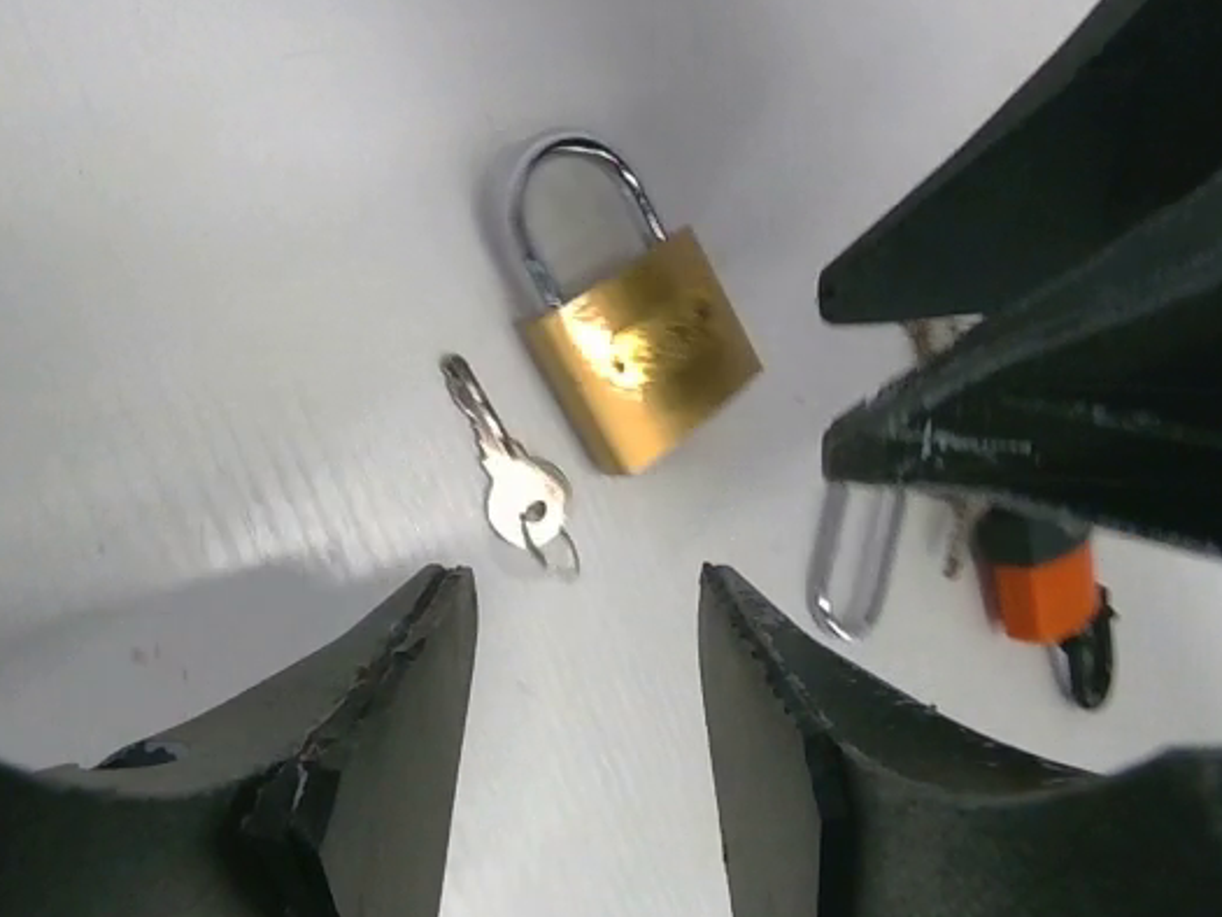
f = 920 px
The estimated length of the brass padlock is 7.0 centimetres.
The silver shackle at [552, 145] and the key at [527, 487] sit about 7.6 centimetres from each other.
